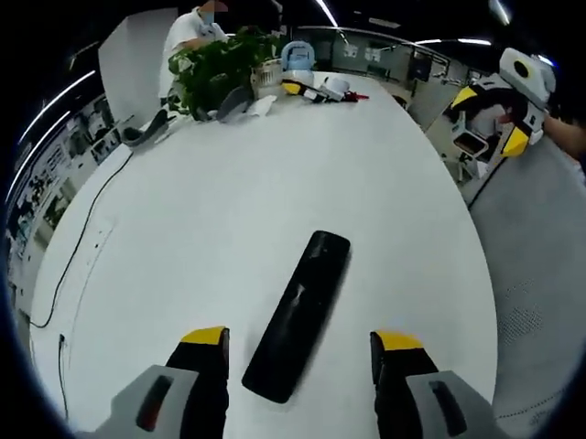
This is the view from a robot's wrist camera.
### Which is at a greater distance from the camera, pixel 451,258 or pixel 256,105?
Pixel 256,105.

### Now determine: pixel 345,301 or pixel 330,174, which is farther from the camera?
Pixel 330,174.

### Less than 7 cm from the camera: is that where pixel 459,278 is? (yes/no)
No.

